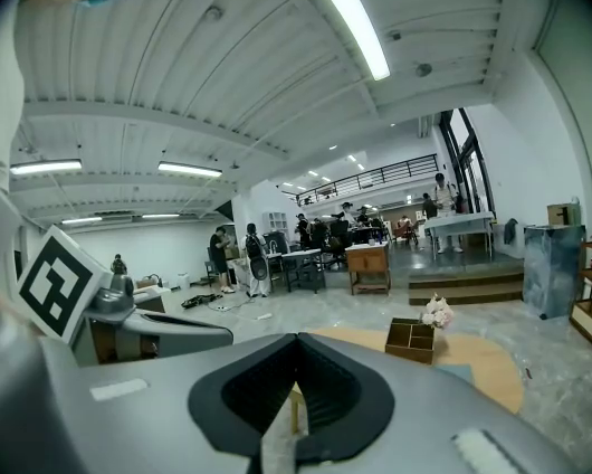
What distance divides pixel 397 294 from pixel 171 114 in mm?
3713

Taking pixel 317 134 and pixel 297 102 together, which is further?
pixel 317 134

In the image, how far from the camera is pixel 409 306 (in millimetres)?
1635

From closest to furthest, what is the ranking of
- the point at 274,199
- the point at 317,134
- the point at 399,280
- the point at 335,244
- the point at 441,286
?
the point at 441,286, the point at 399,280, the point at 317,134, the point at 335,244, the point at 274,199

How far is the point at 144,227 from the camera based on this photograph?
4347mm

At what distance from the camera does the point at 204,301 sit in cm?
318.2

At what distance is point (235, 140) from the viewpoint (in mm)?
2289

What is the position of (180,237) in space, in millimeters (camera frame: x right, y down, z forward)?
(-3881, -37, 5058)

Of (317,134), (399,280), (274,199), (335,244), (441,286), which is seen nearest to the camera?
(441,286)

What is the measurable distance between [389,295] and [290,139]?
2.935 metres

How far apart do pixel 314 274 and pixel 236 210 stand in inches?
112.63

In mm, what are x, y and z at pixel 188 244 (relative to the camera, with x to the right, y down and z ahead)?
(-3664, 198, 5193)

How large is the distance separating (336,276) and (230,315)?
189.8 cm

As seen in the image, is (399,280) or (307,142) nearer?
(399,280)

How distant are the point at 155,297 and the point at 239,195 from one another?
11.986 ft

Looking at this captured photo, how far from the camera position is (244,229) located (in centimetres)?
432.4

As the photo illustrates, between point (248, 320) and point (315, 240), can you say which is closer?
point (248, 320)

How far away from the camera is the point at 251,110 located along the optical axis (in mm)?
1921

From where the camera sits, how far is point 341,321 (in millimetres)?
1697

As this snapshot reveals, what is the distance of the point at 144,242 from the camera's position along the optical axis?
4320mm

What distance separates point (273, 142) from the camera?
2.775 metres

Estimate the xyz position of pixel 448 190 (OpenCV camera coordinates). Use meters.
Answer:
(2.875, -0.938, 2.526)

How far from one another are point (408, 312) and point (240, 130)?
3.254 m
